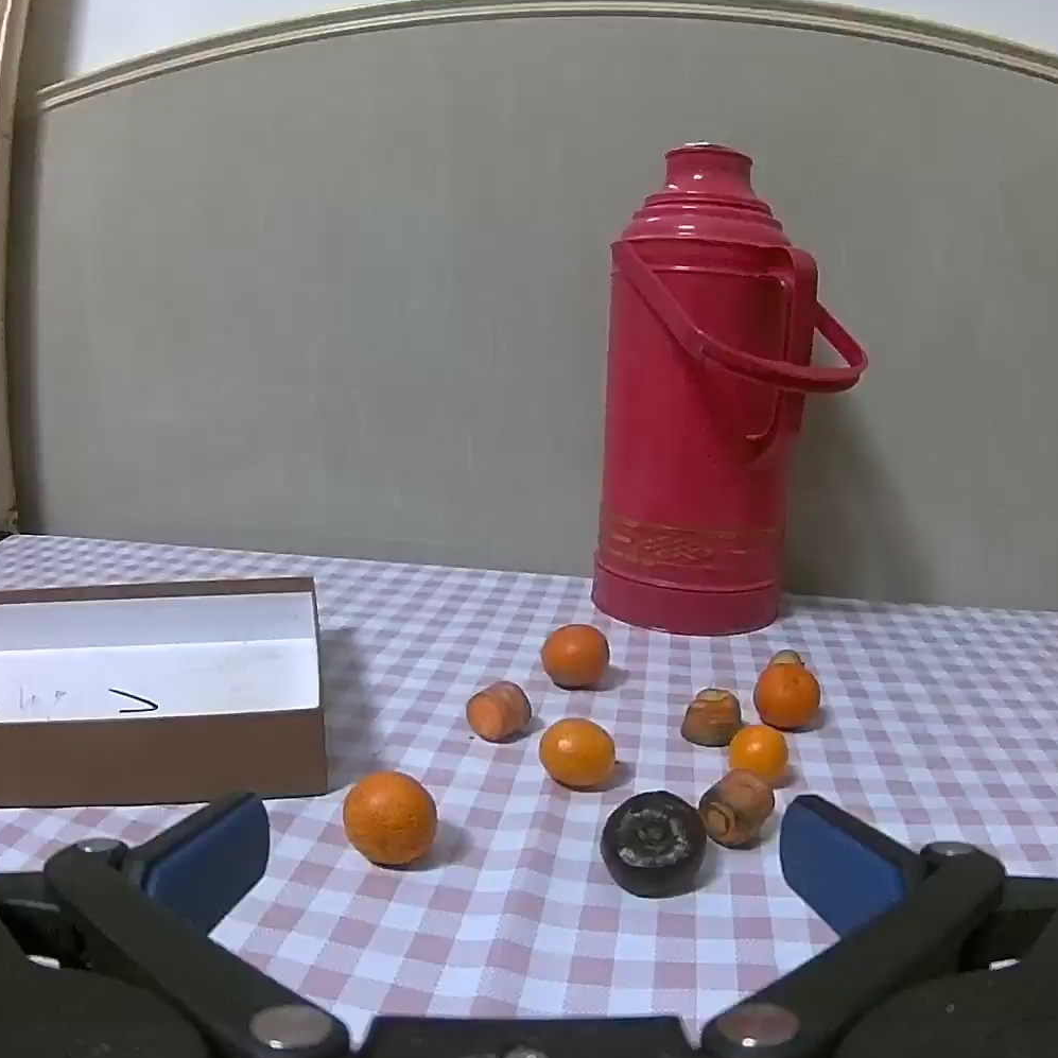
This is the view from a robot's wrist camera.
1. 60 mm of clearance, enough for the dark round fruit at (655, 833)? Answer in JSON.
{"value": true}
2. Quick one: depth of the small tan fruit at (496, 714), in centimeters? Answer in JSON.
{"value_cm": 41.3}
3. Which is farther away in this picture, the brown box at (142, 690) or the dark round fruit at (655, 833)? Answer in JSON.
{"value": "brown box"}
